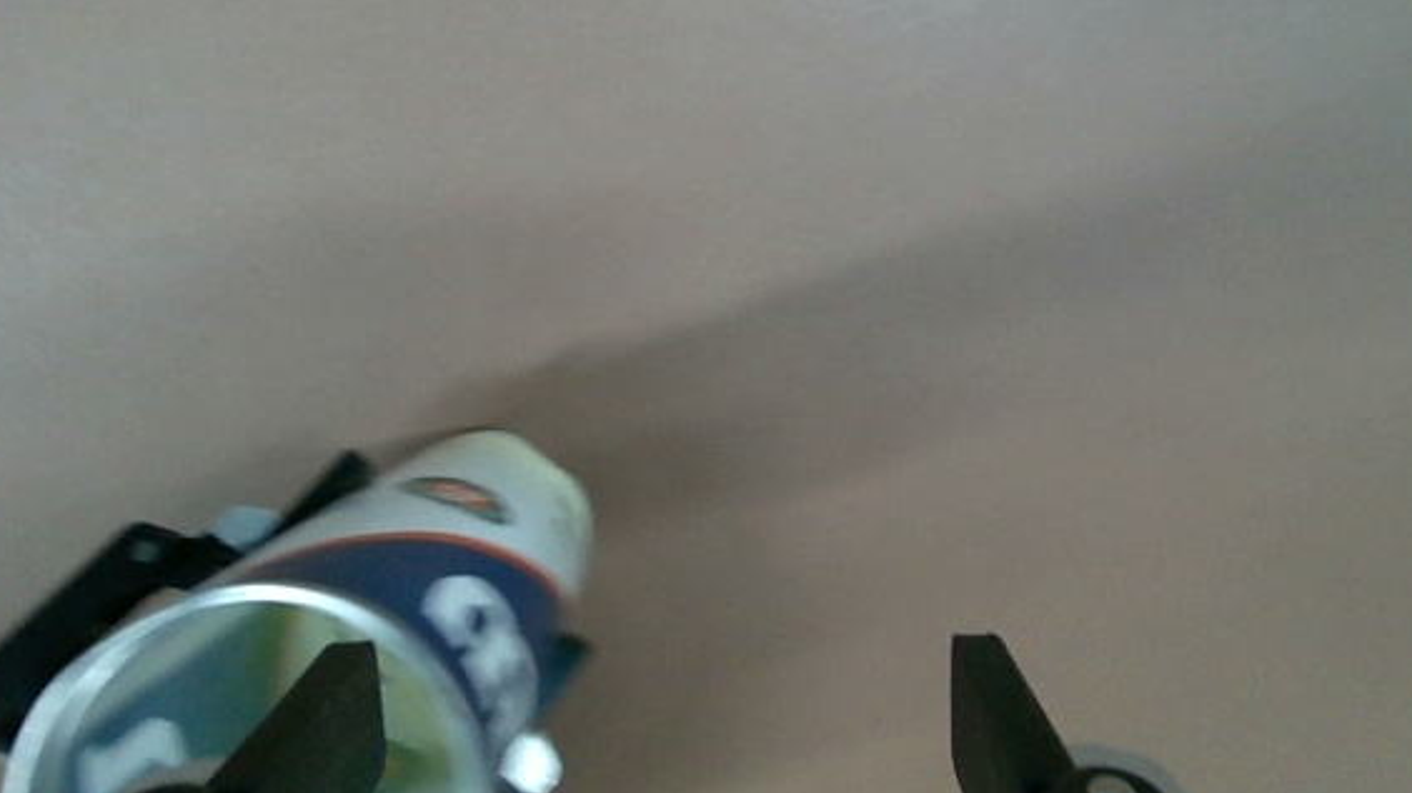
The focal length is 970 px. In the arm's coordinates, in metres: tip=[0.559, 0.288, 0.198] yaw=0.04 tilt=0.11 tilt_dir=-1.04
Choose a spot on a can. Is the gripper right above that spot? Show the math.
Can: at (451, 566)
Going straight down, the gripper lands at: (668, 353)
Gap right in the image ≈ -0.045 m
Gap up in the image ≈ -0.005 m
Image right, in the arm's axes = (cos(yaw), sin(yaw)) = (cos(0.04), sin(0.04)) = (0.999, 0.040)
Image up, in the arm's axes = (-sin(yaw), cos(yaw)) = (-0.040, 0.999)
Move = gap right × image right + gap up × image up = -0.045 × (0.999, 0.040) + (-0.005) × (-0.040, 0.999) = (-0.045, -0.007) m
Goal = tip + move = (0.559, 0.288) + (-0.045, -0.007) = (0.514, 0.281) m
Distance to move = √((-0.045)² + (-0.007)²) = 0.046 m
Lined up (within 0.02 m)? 0.046 ≥ 0.02, so no
